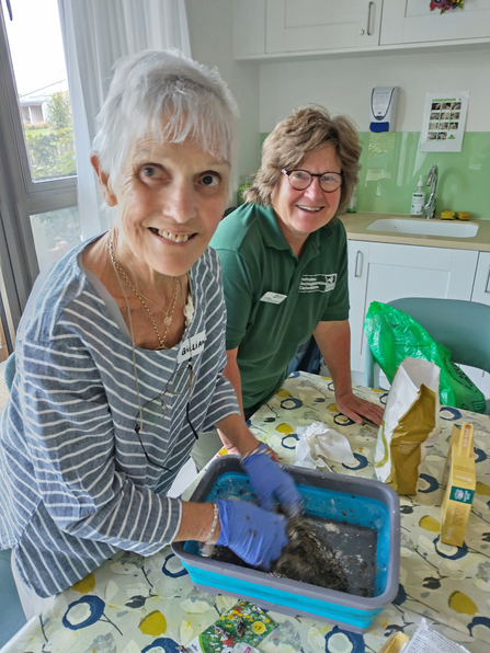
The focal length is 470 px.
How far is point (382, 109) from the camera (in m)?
2.846
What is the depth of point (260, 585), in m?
0.766
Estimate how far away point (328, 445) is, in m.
1.051
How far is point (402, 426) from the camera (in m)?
0.913
